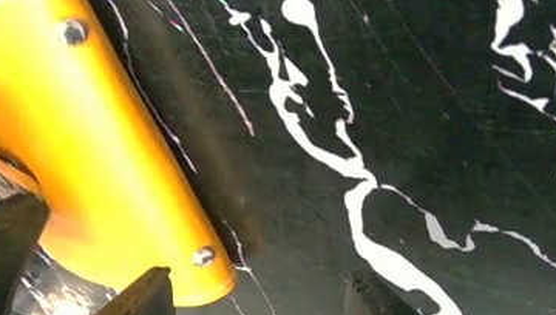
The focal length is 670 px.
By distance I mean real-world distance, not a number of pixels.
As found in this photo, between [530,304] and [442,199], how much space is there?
3.3 centimetres

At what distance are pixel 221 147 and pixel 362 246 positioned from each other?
0.043 metres

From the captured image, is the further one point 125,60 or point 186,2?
point 125,60

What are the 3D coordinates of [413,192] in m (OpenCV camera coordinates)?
(0.029, 0.008, 0.144)

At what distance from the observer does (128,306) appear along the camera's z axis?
4.44 inches

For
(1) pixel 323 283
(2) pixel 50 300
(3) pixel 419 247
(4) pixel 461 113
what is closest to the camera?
(4) pixel 461 113

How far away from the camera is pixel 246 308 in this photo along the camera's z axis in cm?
21.9

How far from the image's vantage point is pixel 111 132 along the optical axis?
16.6 centimetres

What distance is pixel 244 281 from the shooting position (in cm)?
20.8

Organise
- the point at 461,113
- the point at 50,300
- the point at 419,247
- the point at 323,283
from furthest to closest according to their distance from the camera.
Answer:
the point at 50,300 > the point at 323,283 > the point at 419,247 > the point at 461,113

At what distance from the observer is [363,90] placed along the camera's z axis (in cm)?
13.3

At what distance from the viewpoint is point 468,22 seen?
0.112 m

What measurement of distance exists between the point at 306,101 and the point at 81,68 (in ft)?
0.179

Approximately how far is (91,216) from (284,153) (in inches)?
2.75

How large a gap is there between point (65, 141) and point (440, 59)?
0.102 meters

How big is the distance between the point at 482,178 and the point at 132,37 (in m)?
0.086

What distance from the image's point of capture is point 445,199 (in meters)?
0.140

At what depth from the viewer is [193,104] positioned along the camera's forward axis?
164 mm

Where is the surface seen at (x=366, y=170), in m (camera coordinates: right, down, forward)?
(0.019, 0.003, 0.147)

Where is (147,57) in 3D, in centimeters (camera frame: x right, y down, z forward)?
(-3.1, -2.4, 16.1)

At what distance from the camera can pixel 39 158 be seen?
0.616ft

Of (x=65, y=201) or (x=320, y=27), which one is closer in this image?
(x=320, y=27)
